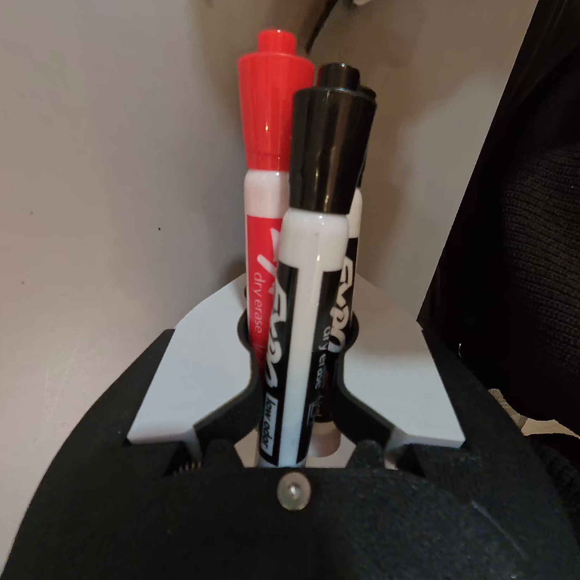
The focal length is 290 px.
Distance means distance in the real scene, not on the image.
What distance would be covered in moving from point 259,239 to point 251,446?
0.526 ft

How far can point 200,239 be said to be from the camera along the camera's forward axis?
0.132 metres

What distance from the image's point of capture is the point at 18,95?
9.7 cm

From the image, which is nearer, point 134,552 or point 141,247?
point 134,552

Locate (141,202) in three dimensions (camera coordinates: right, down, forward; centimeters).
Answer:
(-6.0, -3.6, 11.9)

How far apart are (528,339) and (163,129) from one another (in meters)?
0.280

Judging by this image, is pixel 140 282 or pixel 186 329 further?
pixel 140 282

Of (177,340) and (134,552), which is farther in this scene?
(177,340)

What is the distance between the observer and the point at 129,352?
0.456 feet

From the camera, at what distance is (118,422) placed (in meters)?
0.066

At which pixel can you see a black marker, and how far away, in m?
(327, 162), 0.060 m

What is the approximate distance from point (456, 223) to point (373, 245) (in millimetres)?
168

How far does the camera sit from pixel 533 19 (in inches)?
8.73

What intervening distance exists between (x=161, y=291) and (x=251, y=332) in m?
0.062

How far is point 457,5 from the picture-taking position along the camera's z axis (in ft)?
0.440

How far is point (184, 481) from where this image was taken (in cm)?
5.1

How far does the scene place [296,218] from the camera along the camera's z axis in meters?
0.067

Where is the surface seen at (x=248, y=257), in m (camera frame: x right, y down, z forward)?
(-0.013, -0.010, 0.087)

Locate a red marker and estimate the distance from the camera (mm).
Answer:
(272, 140), 71 mm
